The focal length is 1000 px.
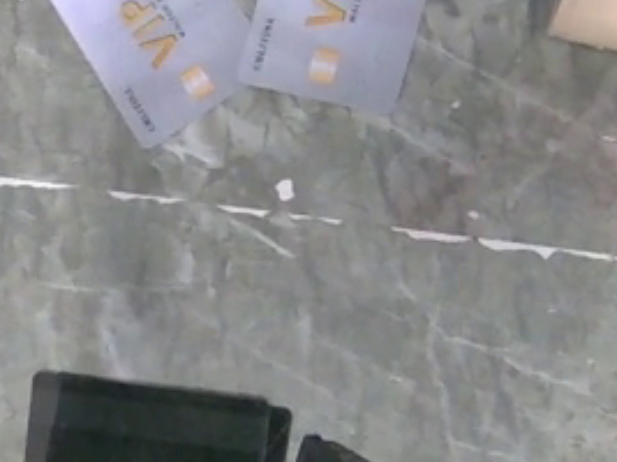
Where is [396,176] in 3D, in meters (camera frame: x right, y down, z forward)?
(0.027, -0.017, 0.354)

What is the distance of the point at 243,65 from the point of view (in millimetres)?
358

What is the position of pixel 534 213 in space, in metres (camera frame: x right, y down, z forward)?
(0.069, -0.004, 0.352)

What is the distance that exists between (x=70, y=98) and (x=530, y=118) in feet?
0.507

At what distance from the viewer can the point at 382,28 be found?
1.176ft

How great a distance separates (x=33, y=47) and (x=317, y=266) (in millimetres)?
131

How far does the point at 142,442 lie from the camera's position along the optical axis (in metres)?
0.346

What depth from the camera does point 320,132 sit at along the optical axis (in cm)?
35.7

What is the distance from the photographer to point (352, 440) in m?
0.347

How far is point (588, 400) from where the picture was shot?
34.5cm

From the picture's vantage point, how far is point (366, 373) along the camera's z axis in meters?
0.349

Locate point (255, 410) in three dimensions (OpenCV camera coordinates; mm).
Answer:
(-19, 61, 346)

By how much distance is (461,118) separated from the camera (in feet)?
1.167

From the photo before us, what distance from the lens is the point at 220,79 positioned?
35.9cm

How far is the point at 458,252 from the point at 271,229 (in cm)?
6.1
